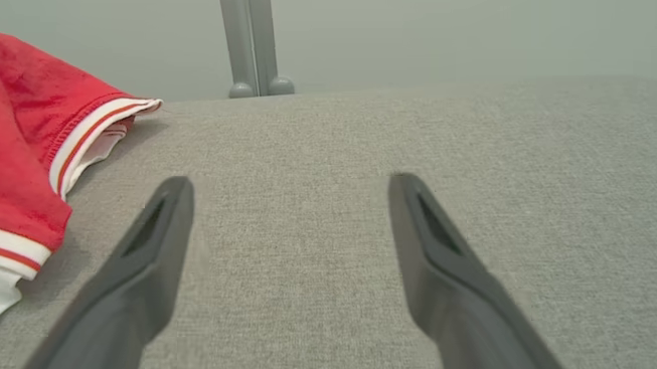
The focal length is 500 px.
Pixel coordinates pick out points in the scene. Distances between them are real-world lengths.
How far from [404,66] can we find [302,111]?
1.260 feet

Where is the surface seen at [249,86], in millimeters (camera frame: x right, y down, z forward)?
(-123, -151, 752)

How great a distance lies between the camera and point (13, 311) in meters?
0.237

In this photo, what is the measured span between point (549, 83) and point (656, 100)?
7.9 centimetres

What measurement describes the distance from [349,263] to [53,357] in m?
0.201

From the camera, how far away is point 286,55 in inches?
28.55

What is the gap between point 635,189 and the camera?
316 mm

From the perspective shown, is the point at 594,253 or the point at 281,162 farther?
the point at 281,162

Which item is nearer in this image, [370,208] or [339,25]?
[370,208]

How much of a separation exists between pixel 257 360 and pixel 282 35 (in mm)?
570

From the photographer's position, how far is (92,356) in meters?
0.068

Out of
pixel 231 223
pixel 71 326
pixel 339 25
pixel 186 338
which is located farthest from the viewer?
pixel 339 25

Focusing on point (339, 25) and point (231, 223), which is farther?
point (339, 25)

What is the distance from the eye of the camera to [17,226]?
0.233 meters

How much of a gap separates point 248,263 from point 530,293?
13.8 cm

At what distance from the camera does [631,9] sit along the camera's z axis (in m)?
0.729

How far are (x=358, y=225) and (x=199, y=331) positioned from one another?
104mm

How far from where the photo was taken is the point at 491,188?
1.027ft

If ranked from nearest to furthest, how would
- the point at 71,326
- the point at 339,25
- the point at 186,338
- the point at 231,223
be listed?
the point at 71,326 < the point at 186,338 < the point at 231,223 < the point at 339,25

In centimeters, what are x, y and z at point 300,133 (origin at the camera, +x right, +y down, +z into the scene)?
(-2.1, -3.8, 37.2)

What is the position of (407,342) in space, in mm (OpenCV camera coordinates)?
(34, 69, 226)

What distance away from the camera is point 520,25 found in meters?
0.725

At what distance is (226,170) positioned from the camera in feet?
1.091
